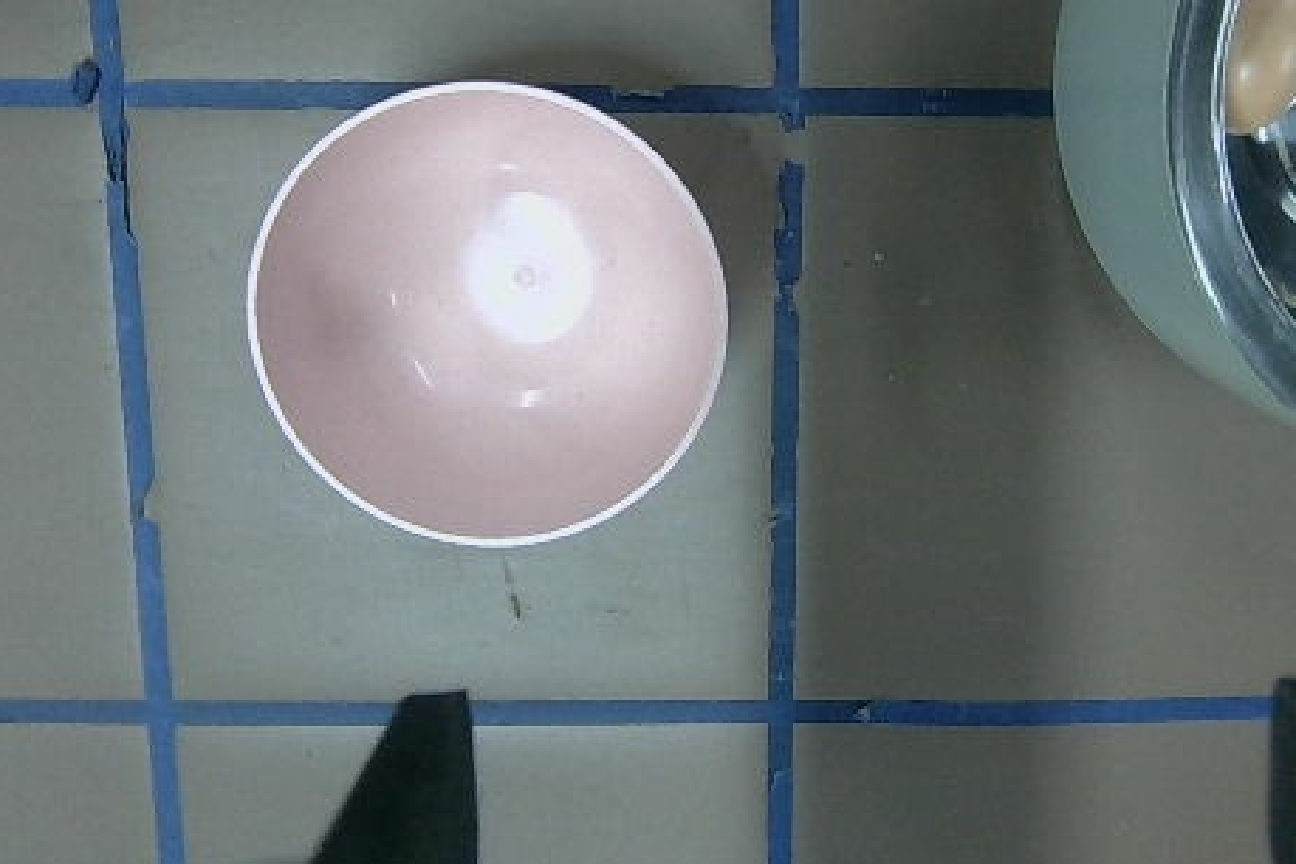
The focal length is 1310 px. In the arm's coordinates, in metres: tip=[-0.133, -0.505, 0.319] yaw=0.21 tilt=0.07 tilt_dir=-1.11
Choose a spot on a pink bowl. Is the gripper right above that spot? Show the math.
Pink bowl: pixel (487, 303)
Where the gripper would land: (780, 257)
Offset right in the picture ≈ -0.104 m
Offset up in the picture ≈ -0.014 m
Picture right, in the arm's axes = (cos(yaw), sin(yaw)) = (cos(0.21), sin(0.21)) = (0.978, 0.208)
Picture up, in the arm's axes = (-sin(yaw), cos(yaw)) = (-0.208, 0.978)
Move = offset right × picture right + offset up × picture up = -0.104 × (0.978, 0.208) + (-0.014) × (-0.208, 0.978) = (-0.099, -0.035) m
Goal = tip + move = (-0.133, -0.505) + (-0.099, -0.035) = (-0.232, -0.540) m
Length of the move = √((-0.099)² + (-0.035)²) = 0.105 m
Lined up (within 0.02 m)? 0.105 ≥ 0.02, so no
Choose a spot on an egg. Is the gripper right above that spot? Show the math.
Egg: pixel (1277, 29)
Where the gripper would land: (780, 257)
Offset right in the picture ≈ 0.150 m
Offset up in the picture ≈ 0.080 m
Picture right, in the arm's axes = (cos(yaw), sin(yaw)) = (cos(0.21), sin(0.21)) = (0.978, 0.208)
Picture up, in the arm's axes = (-sin(yaw), cos(yaw)) = (-0.208, 0.978)
Move = offset right × picture right + offset up × picture up = 0.150 × (0.978, 0.208) + 0.080 × (-0.208, 0.978) = (0.130, 0.109) m
Goal = tip + move = (-0.133, -0.505) + (0.130, 0.109) = (-0.003, -0.396) m
Length of the move = √(0.130² + 0.109²) = 0.170 m
Lined up (within 0.02 m)? 0.170 ≥ 0.02, so no
